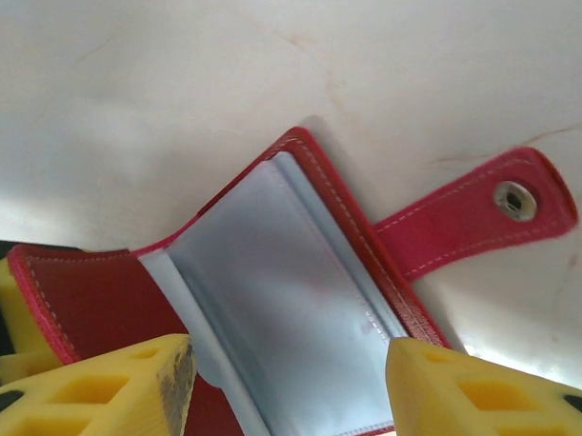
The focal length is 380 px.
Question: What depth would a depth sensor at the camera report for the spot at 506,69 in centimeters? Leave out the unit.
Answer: 10.1

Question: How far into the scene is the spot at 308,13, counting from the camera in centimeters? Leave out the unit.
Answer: 12.3

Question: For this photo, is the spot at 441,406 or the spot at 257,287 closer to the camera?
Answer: spot at 441,406

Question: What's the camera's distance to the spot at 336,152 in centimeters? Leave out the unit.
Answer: 12.6

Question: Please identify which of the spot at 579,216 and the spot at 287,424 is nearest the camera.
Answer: spot at 579,216

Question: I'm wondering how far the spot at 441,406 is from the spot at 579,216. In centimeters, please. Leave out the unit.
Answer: 7.0

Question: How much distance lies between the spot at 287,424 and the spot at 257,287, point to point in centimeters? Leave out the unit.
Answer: 5.5

